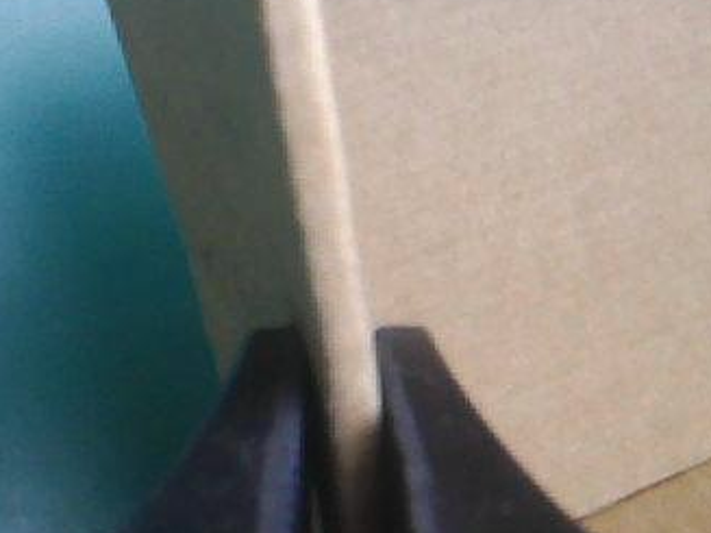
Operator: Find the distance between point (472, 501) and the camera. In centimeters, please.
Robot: 8.4 centimeters
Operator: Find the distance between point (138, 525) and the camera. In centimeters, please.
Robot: 8.2 centimeters
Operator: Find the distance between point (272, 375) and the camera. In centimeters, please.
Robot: 10.5 centimeters
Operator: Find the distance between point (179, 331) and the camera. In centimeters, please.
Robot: 32.0 centimeters
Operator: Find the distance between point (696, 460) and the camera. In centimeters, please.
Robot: 26.5 centimeters
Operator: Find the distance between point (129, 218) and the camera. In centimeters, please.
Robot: 31.4 centimeters
